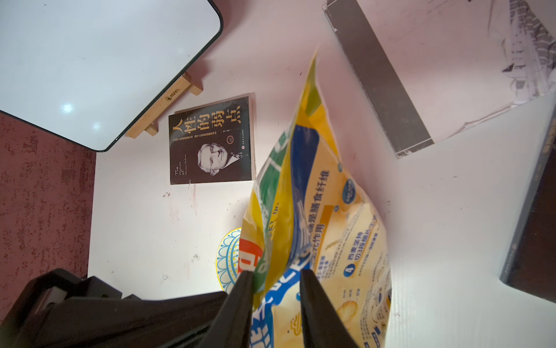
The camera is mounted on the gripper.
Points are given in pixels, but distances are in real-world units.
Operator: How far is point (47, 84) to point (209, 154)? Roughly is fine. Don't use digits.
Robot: twenty-nine centimetres
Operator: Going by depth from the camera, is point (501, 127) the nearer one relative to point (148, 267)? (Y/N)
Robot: Y
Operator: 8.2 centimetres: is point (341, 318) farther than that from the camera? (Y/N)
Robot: Y
